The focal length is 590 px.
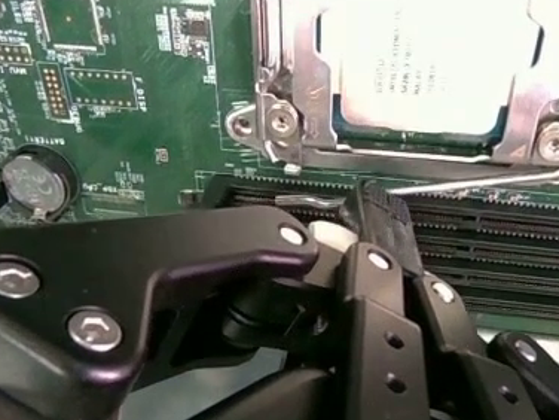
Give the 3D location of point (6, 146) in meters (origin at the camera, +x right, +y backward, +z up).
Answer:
(-0.084, -0.189, 0.019)

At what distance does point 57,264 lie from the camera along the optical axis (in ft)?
0.270

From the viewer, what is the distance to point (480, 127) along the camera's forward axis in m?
0.143

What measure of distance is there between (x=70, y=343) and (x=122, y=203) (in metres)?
0.123

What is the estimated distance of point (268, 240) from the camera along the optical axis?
110 millimetres

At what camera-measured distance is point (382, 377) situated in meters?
0.083

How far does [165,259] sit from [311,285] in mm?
32

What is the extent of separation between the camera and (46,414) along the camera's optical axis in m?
0.071

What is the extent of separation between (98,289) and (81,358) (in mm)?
13

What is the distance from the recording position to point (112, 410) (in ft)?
0.239

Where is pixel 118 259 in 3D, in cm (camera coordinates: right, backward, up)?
(-2.4, -8.8, -0.7)

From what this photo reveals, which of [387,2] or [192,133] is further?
[192,133]

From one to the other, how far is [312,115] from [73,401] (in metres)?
0.100

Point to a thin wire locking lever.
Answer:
(486, 180)

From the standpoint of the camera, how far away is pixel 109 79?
6.64 inches

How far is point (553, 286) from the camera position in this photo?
0.166 metres

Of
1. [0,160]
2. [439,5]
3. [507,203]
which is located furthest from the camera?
[0,160]

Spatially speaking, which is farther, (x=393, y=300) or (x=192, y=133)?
(x=192, y=133)
